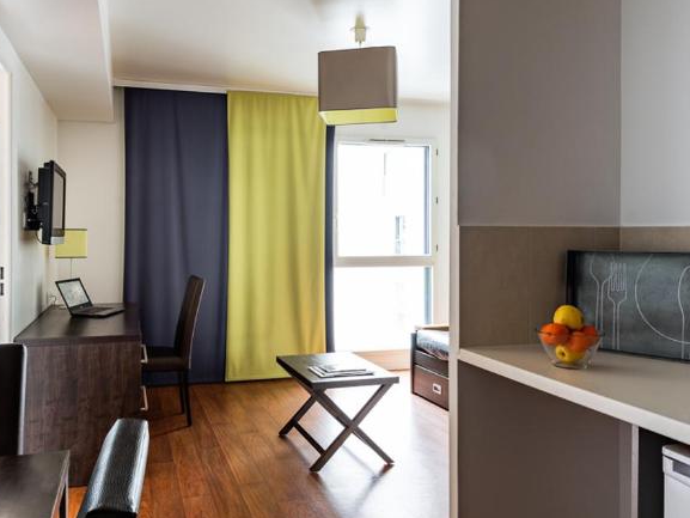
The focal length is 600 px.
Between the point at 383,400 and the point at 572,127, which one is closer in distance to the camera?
the point at 572,127

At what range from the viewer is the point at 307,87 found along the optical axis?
534cm

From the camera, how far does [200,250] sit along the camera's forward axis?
17.2ft

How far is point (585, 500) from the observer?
2.11 meters

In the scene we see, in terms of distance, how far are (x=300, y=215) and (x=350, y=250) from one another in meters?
0.67

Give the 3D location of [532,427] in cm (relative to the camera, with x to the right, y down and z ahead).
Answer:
(61, 56, 205)

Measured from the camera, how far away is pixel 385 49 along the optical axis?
11.5ft

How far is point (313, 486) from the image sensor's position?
311 centimetres

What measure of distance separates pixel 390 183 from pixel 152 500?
3.97 metres

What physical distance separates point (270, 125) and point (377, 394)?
290 centimetres

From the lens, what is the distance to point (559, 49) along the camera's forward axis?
211 centimetres

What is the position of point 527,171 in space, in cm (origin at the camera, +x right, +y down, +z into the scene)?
(60, -29, 208)

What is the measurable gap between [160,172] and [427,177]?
2642 millimetres

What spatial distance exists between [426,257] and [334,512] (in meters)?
3.63

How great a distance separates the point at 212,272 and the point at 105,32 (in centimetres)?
249

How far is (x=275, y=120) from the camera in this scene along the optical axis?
5437 millimetres

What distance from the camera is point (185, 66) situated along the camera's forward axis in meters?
4.62

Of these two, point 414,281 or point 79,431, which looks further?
point 414,281

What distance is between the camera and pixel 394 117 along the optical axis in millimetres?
3769

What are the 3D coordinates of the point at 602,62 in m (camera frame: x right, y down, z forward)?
(0.88, -0.68, 2.17)

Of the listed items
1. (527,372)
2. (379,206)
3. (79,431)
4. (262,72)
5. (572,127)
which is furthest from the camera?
(379,206)

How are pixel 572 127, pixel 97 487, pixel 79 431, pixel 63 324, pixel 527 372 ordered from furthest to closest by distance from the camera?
1. pixel 63 324
2. pixel 79 431
3. pixel 572 127
4. pixel 527 372
5. pixel 97 487
